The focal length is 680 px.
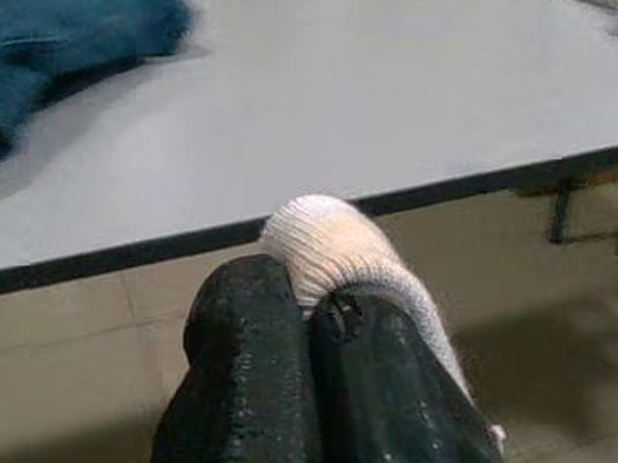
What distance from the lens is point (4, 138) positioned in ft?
1.378

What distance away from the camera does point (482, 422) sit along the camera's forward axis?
0.070 m

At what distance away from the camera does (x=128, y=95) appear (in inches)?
19.97

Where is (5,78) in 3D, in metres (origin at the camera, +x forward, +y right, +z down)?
(0.409, -0.191, -0.096)

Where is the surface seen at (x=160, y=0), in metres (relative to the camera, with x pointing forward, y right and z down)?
(0.587, -0.132, -0.203)

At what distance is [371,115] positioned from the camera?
0.474 metres

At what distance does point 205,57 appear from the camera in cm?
58.4

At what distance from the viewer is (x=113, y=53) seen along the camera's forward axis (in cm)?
52.6

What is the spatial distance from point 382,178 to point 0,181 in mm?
228

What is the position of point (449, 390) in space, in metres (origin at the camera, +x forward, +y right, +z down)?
(0.070, 0.014, 0.016)

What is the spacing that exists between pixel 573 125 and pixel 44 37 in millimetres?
357

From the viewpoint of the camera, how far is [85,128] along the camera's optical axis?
456mm

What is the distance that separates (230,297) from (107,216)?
29.4 cm

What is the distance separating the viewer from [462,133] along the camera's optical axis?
0.449m

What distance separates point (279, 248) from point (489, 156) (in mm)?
347

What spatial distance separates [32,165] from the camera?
0.410 meters
